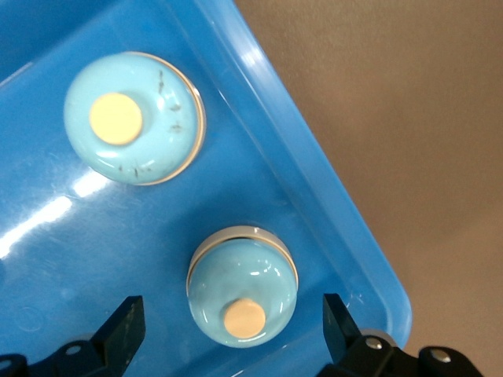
Please say distance from gripper finger tip until the tray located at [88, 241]. Report lengths in centimeters. A rough figure will do. Just the number. -> 9
To aim at the glossy round blue bell located at [241, 278], where should the TCP go, across and up or down, in centimeters? A rough figure will do. Just the number. Positive means left and up. -> [-1, +2]
What distance is the glossy round blue bell located at [241, 278] from the camera at, in centimeters? A rough figure will do. Just the number. -> 15
